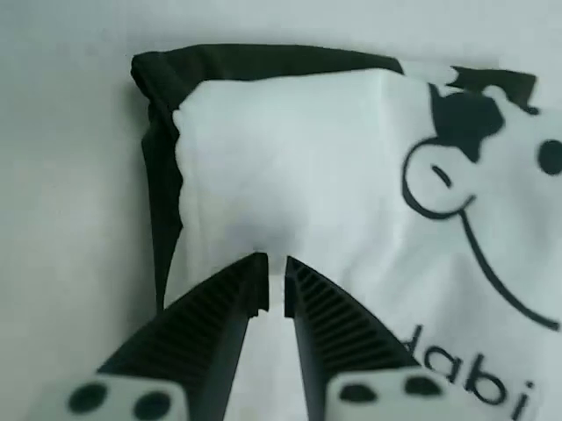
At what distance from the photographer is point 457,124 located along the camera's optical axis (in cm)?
15.6

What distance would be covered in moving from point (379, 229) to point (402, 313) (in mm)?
35

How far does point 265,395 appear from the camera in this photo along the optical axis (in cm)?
16.7

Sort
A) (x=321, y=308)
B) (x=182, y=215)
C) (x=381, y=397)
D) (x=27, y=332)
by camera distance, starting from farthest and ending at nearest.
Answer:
(x=27, y=332) > (x=182, y=215) > (x=321, y=308) > (x=381, y=397)

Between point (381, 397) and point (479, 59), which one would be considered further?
point (479, 59)

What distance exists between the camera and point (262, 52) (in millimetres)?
149

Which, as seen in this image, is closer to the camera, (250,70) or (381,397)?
(381,397)

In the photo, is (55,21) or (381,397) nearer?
(381,397)

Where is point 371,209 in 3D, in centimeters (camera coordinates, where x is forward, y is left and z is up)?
(15.3, -3.2, 0.1)

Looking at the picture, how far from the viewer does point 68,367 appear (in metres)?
0.18

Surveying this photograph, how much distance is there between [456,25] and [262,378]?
0.17m

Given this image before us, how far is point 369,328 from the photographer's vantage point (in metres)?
0.10

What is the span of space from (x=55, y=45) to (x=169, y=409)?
146 mm

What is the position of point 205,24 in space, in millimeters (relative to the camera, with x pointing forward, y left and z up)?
(155, 33, 73)

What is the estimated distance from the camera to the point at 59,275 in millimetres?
174

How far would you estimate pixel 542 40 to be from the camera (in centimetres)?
16.7

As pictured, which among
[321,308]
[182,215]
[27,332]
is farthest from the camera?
[27,332]

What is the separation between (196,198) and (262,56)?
0.06 meters

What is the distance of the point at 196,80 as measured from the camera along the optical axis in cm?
14.1

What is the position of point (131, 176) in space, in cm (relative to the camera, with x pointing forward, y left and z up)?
(16.7, 6.7, 1.4)

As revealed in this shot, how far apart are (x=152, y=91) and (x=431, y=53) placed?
0.11m

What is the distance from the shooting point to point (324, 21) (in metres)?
0.16
